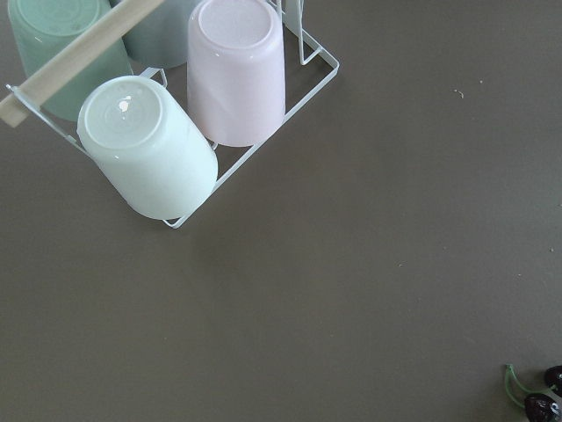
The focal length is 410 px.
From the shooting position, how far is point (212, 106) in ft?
0.898

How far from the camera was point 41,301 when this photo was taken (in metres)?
0.368

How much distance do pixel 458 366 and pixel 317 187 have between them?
208 millimetres

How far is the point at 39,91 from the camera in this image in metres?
0.219

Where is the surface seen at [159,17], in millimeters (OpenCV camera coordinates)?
(-83, -133, 276)

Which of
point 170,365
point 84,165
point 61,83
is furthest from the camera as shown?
point 84,165

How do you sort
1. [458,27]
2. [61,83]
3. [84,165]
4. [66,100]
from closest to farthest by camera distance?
[61,83] < [66,100] < [84,165] < [458,27]

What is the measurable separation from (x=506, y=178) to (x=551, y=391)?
7.90 inches

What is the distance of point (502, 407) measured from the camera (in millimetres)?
366

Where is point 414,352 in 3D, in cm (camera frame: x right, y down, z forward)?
(12.1, 12.6, 37.2)

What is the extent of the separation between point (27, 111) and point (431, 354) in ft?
1.189

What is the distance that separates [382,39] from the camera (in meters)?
0.422

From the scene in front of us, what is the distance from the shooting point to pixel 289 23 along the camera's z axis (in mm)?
410

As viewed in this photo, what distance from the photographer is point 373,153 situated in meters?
0.402

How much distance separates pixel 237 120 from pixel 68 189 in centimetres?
20.3

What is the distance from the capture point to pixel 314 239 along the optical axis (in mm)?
386

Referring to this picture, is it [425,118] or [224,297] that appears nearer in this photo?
[224,297]

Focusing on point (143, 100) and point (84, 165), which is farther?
point (84, 165)

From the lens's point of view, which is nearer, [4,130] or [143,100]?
[143,100]

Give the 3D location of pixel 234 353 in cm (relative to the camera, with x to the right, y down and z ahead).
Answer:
(-4.2, 12.6, 36.6)

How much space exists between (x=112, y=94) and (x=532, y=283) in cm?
39.1

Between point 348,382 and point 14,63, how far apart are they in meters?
0.444

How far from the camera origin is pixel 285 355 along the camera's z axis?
36.7cm
